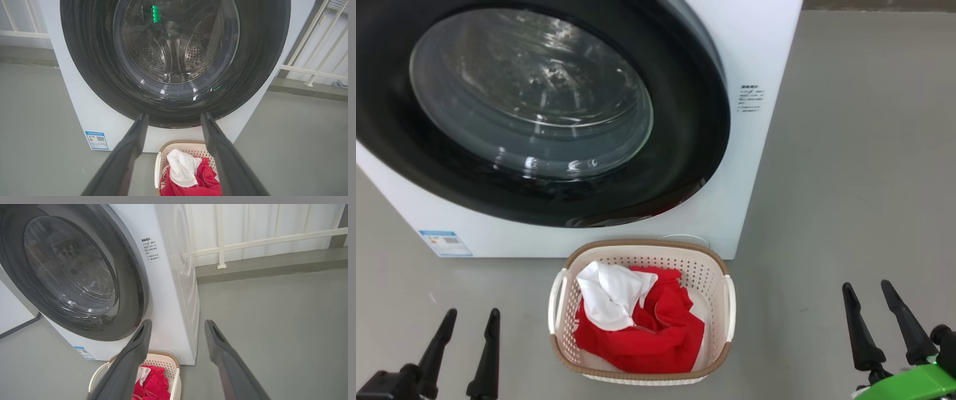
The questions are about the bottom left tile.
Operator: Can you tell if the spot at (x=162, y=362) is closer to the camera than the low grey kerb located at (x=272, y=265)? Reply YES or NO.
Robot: YES
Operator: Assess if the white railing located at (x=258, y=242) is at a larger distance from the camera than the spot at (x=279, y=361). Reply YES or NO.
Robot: YES
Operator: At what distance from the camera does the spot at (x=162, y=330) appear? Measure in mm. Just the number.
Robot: 460
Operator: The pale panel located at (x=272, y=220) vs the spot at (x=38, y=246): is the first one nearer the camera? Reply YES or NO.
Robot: NO
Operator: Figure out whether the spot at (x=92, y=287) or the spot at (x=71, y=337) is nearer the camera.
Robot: spot at (x=92, y=287)
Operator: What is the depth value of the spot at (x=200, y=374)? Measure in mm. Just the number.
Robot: 536
